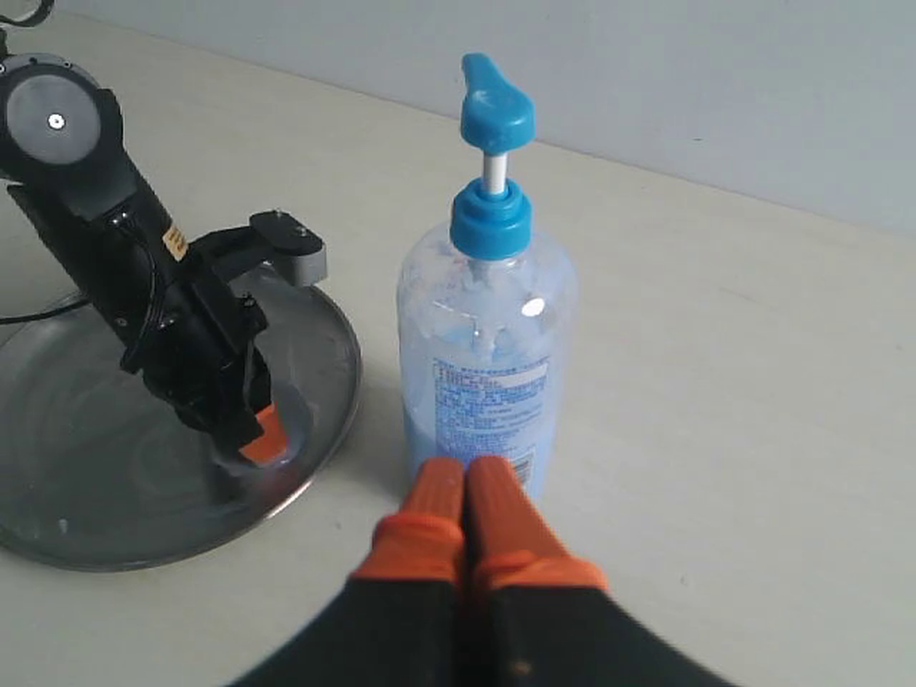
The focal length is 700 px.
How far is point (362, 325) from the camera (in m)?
0.545
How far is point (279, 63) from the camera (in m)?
0.810
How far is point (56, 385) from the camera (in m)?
0.497
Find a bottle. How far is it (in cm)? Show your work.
Location: (488, 289)
Edges: (405, 259), (576, 287)
Span in the image = √((576 - 405)² + (287 - 259)²) = 173 px
Physical span ≈ 8.2 cm
Distance = focal length × physical span / span in the image = 700 × 8.2 / 173 = 33.2 cm
